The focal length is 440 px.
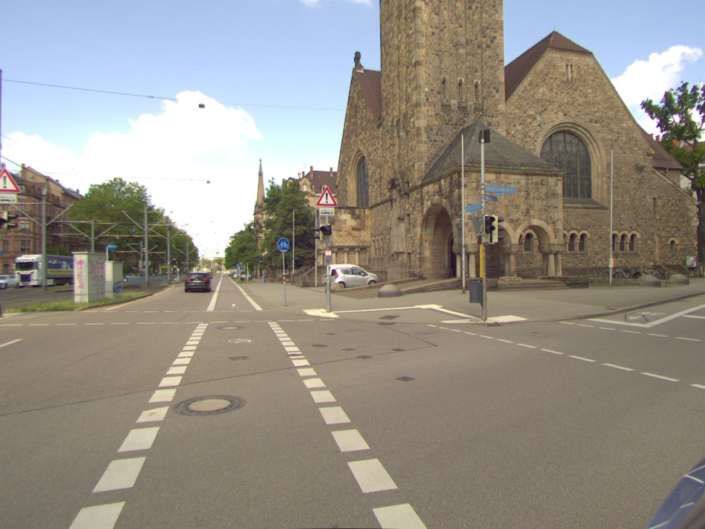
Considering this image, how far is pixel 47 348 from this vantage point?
27.6 feet

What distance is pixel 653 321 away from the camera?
12443 millimetres

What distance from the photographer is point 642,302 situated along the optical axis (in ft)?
55.3

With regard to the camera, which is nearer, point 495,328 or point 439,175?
point 495,328

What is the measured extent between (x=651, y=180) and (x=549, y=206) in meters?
18.5

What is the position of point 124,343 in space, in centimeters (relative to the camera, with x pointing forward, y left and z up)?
(915, 479, -160)

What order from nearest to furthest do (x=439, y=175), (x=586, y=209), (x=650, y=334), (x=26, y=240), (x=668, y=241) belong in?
(x=650, y=334) < (x=439, y=175) < (x=586, y=209) < (x=668, y=241) < (x=26, y=240)

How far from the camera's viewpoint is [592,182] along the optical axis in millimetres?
36918

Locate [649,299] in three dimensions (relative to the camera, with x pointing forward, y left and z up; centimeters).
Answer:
(1798, -1210, -137)

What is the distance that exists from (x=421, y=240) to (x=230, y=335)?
69.2 ft

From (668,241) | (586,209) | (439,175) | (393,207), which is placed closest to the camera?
(439,175)

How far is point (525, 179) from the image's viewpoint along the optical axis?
25733mm

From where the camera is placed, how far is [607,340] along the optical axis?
934 centimetres

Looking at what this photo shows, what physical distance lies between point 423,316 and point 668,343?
700 cm

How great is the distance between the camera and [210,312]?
16.1m

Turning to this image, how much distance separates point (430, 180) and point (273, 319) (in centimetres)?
1733

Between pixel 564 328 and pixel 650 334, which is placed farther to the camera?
pixel 564 328

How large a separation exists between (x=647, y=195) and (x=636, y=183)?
5.01 feet

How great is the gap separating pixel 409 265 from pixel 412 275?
36.2 inches

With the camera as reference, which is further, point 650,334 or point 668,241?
point 668,241

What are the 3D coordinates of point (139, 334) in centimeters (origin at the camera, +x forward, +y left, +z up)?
(1040, 509, -161)

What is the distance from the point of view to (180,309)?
17.6 meters

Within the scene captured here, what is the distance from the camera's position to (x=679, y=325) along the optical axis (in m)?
11.6
